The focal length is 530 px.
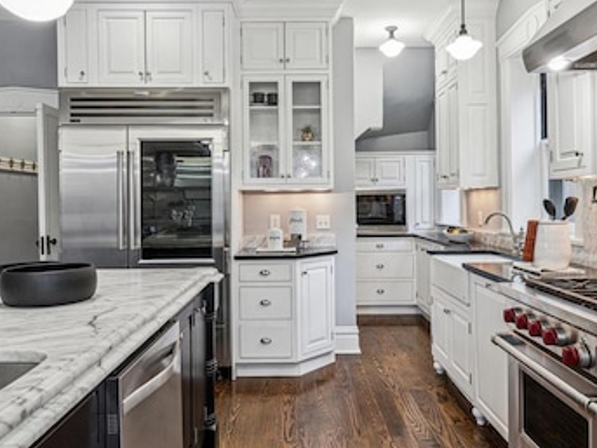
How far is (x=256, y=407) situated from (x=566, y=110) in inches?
93.9

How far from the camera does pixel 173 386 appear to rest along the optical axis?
68.9 inches

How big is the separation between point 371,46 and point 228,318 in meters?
3.20

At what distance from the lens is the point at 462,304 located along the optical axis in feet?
9.85

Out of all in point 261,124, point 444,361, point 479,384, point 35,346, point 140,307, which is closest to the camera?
point 35,346

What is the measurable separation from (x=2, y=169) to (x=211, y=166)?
2422 mm

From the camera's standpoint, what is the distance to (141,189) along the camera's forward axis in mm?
3752

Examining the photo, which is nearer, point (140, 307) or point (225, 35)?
point (140, 307)

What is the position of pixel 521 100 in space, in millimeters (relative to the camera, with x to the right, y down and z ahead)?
(1625, -903, 3777)

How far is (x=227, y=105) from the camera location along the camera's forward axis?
378 centimetres

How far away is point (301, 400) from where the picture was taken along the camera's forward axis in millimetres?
3380

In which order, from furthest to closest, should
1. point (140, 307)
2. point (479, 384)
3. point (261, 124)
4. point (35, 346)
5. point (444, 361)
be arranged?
1. point (261, 124)
2. point (444, 361)
3. point (479, 384)
4. point (140, 307)
5. point (35, 346)

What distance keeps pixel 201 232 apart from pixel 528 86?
8.58 ft

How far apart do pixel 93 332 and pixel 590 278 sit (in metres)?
1.92

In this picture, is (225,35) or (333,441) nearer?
(333,441)

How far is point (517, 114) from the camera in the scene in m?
3.77

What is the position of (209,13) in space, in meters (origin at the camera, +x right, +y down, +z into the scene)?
(-0.64, -1.52, 3.77)

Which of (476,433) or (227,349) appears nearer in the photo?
(476,433)

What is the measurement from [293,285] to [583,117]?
215 cm

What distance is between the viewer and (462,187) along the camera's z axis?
165 inches

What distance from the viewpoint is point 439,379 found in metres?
3.74

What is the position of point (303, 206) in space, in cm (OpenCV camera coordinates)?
(5, -15, 449)

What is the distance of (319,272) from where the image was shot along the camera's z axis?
392cm
